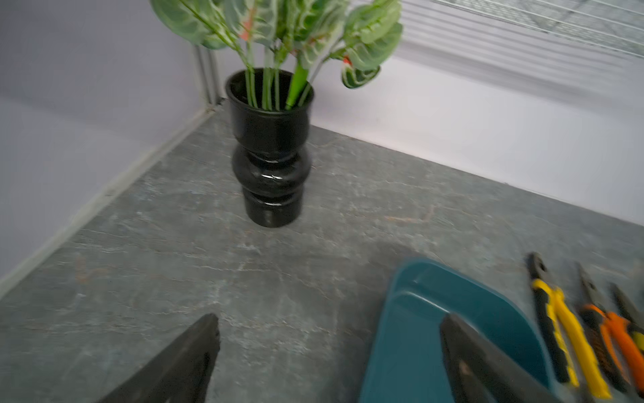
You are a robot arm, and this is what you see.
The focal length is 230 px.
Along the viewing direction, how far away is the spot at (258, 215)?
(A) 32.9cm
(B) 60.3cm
A
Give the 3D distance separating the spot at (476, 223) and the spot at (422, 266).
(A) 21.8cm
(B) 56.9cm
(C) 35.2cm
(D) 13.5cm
A
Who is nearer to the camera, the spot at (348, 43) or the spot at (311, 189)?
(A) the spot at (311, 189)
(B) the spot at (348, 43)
B
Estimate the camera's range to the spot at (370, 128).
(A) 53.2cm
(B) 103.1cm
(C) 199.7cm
A
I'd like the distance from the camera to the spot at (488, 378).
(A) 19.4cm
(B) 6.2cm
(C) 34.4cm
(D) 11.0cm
B
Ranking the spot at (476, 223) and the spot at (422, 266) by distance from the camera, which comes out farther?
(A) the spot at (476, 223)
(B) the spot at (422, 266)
A
